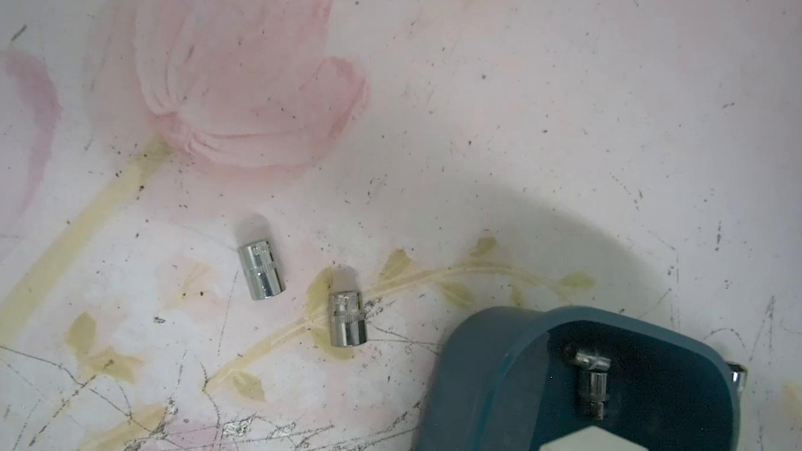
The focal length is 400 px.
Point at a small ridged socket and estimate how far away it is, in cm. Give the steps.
Location: (256, 258)
Edge pixels: (251, 243), (268, 296)
Size in pixels = sqrt((268 - 251)^2 + (296 - 243)^2) = 56 px
Actual size ≈ 2.5 cm
Depth = focal length * actual size / size in pixels = 400 * 2.5 / 56 = 17.9 cm
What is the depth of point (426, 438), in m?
0.220
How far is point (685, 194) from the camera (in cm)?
28.0
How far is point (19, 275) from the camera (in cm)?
18.0
